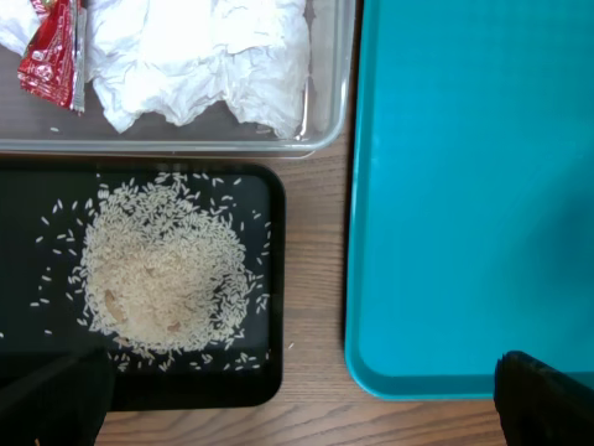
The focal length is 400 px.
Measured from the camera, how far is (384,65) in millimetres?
319

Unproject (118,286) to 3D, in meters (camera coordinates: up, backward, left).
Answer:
(-0.051, -0.325, 0.144)

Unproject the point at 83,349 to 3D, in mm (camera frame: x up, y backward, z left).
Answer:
(-104, -332, 175)

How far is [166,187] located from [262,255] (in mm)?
94

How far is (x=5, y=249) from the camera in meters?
0.316

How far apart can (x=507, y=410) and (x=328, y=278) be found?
0.255 metres

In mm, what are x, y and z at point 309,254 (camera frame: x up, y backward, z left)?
(-27, -338, -11)

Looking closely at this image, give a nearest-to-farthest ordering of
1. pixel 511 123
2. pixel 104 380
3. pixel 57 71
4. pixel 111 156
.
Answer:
pixel 104 380
pixel 57 71
pixel 111 156
pixel 511 123

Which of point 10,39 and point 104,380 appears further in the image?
point 10,39

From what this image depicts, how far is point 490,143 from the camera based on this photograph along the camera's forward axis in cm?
33.5

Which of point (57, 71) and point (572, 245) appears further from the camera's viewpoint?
point (572, 245)

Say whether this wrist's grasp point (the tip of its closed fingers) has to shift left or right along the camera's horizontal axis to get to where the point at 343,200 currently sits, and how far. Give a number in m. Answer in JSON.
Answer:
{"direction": "right", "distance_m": 0.038}

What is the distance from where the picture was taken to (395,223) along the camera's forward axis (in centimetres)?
33.9

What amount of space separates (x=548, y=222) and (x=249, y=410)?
31.3 centimetres

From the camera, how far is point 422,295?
350mm

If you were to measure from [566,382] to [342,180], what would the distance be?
26.6cm

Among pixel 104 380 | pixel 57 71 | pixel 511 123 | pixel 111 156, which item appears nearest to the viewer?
pixel 104 380

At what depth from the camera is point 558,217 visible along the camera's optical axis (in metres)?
0.349

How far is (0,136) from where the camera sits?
30.4 centimetres

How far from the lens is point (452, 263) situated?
0.348 metres

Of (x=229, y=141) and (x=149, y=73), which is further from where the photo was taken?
(x=229, y=141)

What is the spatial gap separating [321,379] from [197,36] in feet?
0.960

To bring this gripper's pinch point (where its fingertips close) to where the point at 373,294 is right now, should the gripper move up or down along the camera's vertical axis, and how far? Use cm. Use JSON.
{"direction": "down", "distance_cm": 2.7}

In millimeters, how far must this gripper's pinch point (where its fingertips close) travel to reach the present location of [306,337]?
262

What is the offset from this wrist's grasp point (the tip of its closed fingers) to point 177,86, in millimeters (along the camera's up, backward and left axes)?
(129, -187, 84)

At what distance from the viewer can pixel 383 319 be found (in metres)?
0.350

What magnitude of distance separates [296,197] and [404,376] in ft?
0.619
